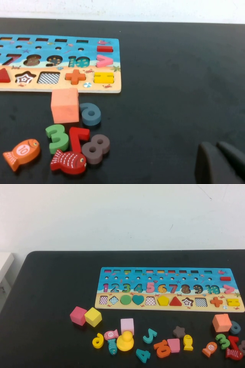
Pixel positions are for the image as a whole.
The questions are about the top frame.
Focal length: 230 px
### Let me know whether the orange cube at x=64, y=105 exceeds 2cm in width.
[A] No
[B] Yes
B

